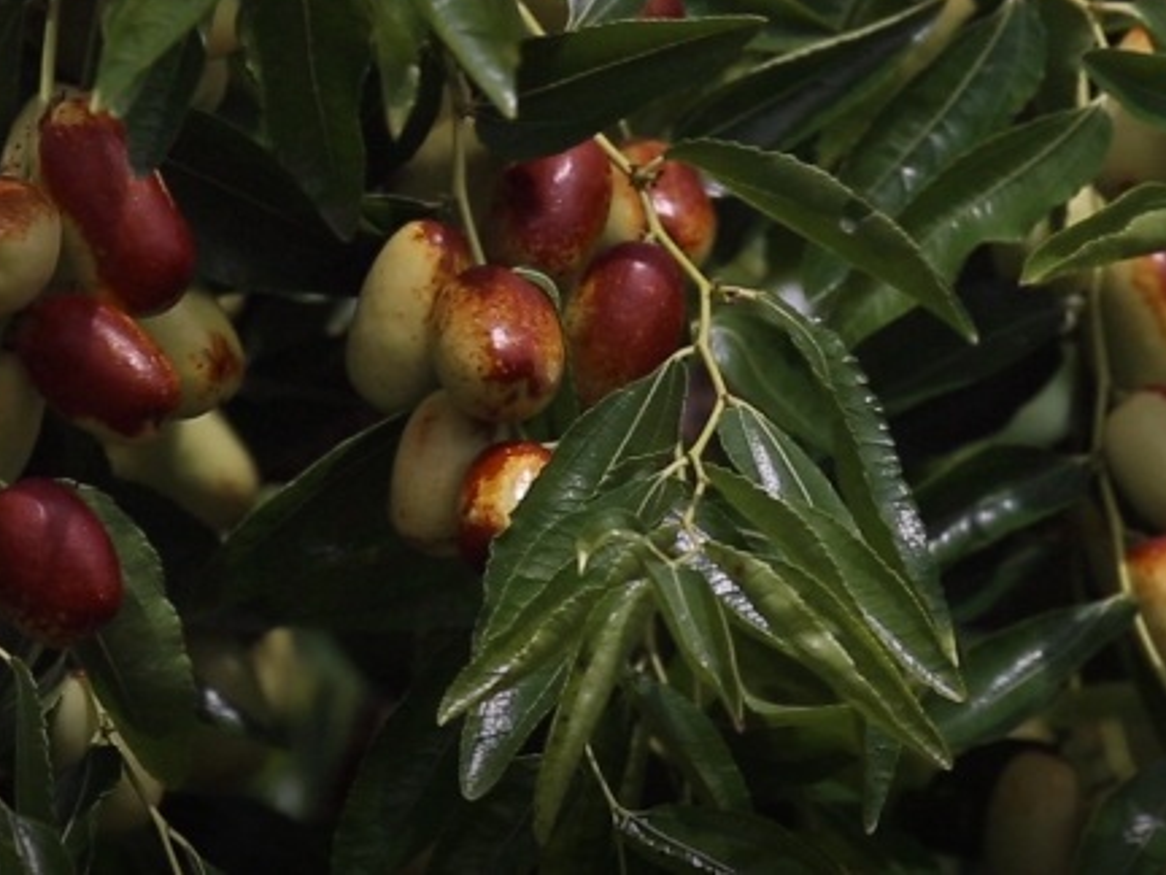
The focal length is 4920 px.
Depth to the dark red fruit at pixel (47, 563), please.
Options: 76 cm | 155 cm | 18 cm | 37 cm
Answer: 76 cm
